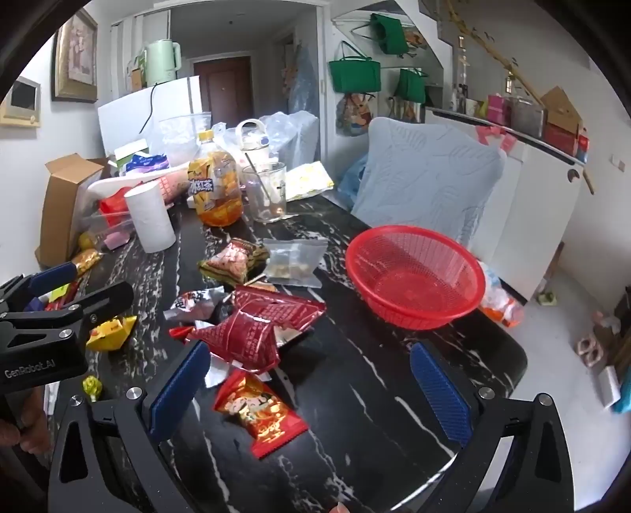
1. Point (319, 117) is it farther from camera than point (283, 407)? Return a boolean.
True
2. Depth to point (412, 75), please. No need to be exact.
1.6 metres.
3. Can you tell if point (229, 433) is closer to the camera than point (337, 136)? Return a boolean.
True
